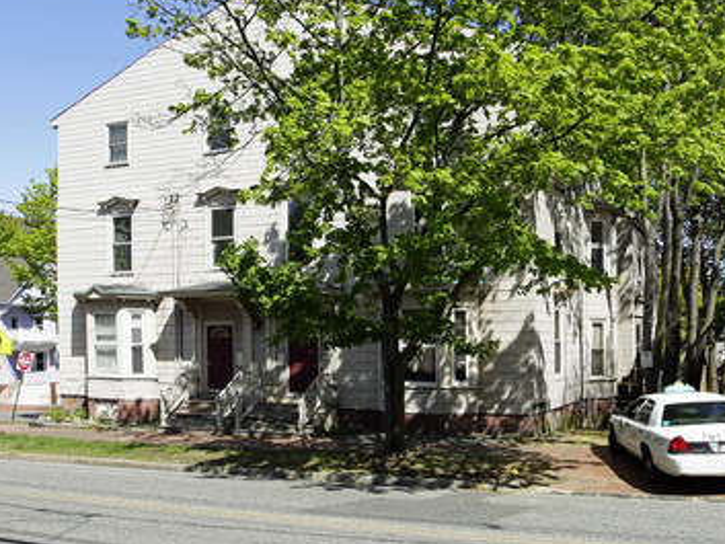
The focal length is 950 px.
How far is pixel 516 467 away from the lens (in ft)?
59.8

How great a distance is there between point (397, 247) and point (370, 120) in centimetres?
218

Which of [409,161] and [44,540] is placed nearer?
[44,540]

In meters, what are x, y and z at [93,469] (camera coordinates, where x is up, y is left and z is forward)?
(-4.04, 5.53, 19.85)

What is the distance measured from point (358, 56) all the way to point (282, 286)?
468 cm

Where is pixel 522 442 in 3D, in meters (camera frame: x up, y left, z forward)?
(-3.86, -3.64, 21.91)

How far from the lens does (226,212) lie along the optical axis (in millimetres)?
27081

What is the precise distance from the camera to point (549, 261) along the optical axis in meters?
15.5

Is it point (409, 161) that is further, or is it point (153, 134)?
point (153, 134)

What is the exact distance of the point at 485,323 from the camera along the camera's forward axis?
23.3m

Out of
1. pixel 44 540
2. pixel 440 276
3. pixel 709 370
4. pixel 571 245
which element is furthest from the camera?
pixel 709 370

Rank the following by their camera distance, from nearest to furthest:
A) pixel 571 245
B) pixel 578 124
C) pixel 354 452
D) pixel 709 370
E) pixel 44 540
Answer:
pixel 44 540
pixel 578 124
pixel 354 452
pixel 571 245
pixel 709 370

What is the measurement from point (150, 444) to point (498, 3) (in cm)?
1350

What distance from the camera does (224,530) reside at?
39.8 ft

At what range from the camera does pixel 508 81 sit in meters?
13.6

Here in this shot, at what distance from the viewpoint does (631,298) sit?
105 ft

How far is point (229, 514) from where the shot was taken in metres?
13.5

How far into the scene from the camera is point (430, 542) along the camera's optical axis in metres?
11.3

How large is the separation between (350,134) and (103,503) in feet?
21.9

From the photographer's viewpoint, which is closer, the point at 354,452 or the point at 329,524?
the point at 329,524

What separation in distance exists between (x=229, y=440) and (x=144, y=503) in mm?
9006

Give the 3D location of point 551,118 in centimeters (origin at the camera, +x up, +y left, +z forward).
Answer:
(230, -282, 1409)

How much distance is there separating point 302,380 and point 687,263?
2090 centimetres
